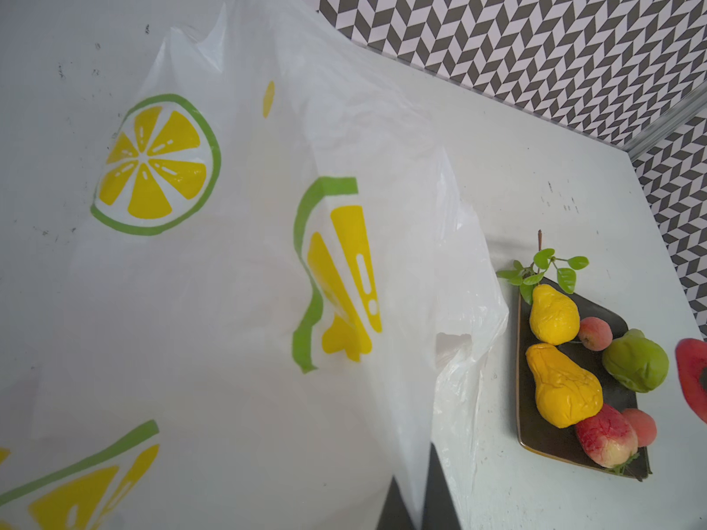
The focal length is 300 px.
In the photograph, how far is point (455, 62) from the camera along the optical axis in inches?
19.70

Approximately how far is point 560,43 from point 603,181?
24.9 centimetres

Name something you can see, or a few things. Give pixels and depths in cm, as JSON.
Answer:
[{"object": "green fruit", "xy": [635, 361], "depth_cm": 30.0}, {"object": "red-pink fruit", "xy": [606, 436], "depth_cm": 26.0}]

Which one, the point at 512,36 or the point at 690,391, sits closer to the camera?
the point at 690,391

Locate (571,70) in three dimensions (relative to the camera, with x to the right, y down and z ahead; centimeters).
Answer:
(39.5, -33.1, 50.0)

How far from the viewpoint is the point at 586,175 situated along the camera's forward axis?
520 millimetres

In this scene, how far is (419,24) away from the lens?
1.511 ft

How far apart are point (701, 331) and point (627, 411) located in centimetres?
40.6

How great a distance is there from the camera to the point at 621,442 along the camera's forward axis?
0.833 ft

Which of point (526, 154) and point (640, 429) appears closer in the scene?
point (640, 429)

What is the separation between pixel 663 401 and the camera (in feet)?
1.169

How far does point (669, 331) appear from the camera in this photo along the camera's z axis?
0.419 meters

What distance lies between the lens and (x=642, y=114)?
562mm

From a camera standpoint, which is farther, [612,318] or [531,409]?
[612,318]

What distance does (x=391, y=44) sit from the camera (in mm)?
485

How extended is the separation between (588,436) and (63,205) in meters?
0.514

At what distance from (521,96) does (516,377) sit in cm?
50.0

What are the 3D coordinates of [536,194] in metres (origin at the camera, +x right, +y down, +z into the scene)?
(0.306, -0.109, 0.458)
